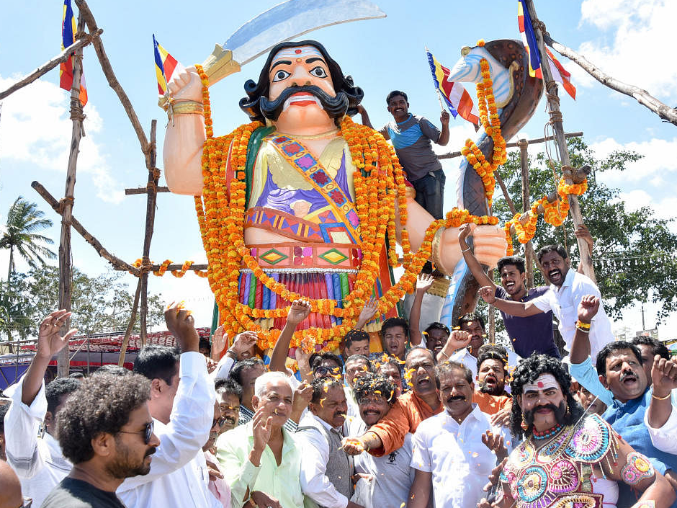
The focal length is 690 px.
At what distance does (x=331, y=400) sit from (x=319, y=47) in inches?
211

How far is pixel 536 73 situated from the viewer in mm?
6414

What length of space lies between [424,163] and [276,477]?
5.37 meters

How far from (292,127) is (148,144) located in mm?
2114

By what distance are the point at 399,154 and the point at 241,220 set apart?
2.11 metres

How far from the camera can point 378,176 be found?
769 centimetres

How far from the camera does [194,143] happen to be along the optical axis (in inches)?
315

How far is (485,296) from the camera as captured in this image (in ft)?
17.1

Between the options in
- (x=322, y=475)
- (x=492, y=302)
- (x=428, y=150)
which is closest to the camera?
(x=322, y=475)

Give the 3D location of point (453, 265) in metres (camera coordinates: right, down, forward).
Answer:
(1.30, 0.13, 7.74)

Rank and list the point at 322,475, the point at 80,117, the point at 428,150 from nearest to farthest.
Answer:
the point at 322,475 → the point at 80,117 → the point at 428,150

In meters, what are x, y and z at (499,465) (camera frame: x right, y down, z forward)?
(0.73, 0.96, 3.09)

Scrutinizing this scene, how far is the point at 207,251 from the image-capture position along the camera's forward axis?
24.9ft

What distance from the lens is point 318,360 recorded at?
5228 millimetres

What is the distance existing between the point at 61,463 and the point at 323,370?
6.41 feet

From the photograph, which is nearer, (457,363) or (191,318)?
(191,318)

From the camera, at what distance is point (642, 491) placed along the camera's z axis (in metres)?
2.77

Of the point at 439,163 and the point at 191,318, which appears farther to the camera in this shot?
the point at 439,163

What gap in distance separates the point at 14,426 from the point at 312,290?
466 cm

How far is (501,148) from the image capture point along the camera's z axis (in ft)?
25.2

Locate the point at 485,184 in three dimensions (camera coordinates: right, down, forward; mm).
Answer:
(1656, -789, 7744)

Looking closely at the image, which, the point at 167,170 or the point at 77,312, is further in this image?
the point at 77,312

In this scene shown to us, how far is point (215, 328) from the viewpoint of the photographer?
7.62 m
